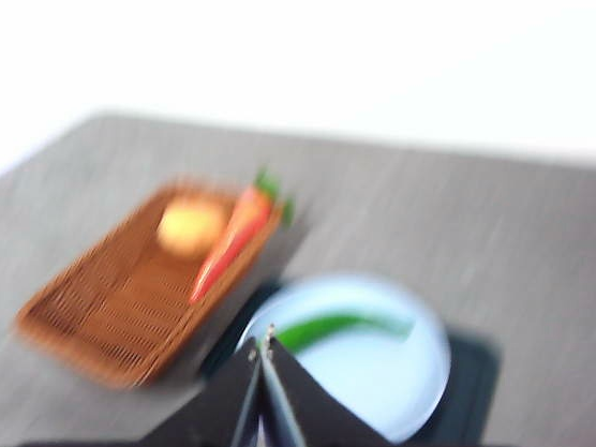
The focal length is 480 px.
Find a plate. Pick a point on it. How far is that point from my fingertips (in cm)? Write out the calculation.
Where the fingertips would meet: at (261, 349), depth ≈ 13.4 cm
Plate: at (387, 377), depth ≈ 45.2 cm
Forward = object depth - fingertip depth = 45.2 - 13.4 = 31.8 cm
Right of the fingertips ≈ 11.7 cm
Down from the fingertips ≈ 8.8 cm
Total distance = √(forward² + right² + down²) = √(31.8² + 11.7² + 8.8²) = 35.0 cm
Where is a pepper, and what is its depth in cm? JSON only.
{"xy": [301, 334], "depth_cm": 47.7}
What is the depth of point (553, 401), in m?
0.417
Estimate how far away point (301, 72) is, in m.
0.762
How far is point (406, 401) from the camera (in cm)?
42.9
